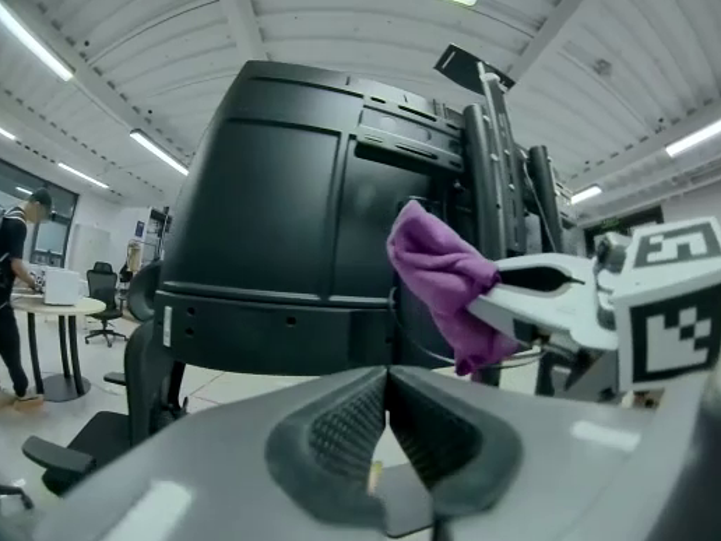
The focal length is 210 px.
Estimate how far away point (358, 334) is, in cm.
31.7
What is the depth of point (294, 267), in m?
0.318
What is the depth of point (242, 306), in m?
0.268
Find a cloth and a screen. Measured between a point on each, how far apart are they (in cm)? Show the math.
Cloth: pixel (446, 281), depth ≈ 16.7 cm
Screen: pixel (294, 228), depth ≈ 32.8 cm
Gap in the image plane ≈ 20.7 cm
Depth gap = 32.8 − 16.7 = 16.1 cm
Straight-line distance = √(gap in the image plane² + depth gap²) = √(20.7² + 16.1²) = 26.2 cm
